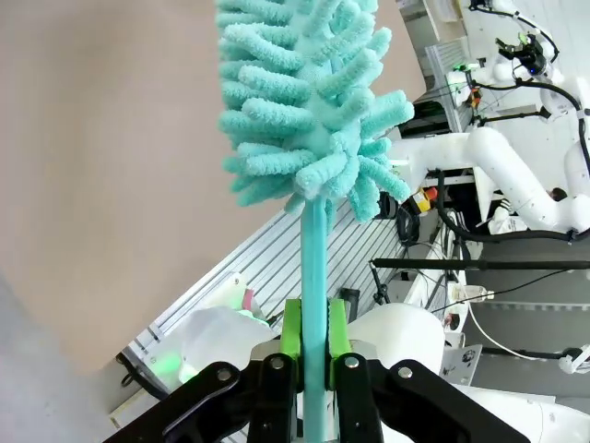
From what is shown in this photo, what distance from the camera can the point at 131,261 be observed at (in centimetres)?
34.9

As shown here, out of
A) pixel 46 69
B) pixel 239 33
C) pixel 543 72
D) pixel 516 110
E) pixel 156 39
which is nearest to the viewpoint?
pixel 239 33

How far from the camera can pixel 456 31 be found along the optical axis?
189.3 cm

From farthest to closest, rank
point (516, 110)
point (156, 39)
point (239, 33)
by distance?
point (516, 110) → point (156, 39) → point (239, 33)

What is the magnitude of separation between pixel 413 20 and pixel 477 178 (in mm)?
1711

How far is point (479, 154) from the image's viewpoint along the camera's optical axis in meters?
0.798

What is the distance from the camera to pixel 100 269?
320mm

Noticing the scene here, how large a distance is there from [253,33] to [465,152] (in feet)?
3.003

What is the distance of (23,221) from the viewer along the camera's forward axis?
25.4 cm

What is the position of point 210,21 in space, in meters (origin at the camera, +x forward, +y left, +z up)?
(0.415, 0.136, 0.325)

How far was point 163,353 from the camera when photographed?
1.449 feet

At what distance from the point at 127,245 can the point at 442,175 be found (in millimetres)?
925

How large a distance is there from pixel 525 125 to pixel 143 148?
3.873 m

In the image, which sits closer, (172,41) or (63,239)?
(63,239)

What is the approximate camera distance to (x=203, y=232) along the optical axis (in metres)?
0.423

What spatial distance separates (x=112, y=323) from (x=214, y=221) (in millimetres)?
188

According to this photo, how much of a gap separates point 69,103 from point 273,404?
371 mm

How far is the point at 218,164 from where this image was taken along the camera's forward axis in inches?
17.38

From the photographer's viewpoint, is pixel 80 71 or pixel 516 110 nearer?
pixel 80 71

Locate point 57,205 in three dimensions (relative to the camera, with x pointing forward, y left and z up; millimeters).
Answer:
(283, 255, 35)

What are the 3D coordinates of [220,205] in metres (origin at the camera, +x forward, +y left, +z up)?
(0.444, 0.110, 0.046)

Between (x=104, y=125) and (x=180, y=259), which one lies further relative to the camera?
(x=180, y=259)

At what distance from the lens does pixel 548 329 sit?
7.475 feet
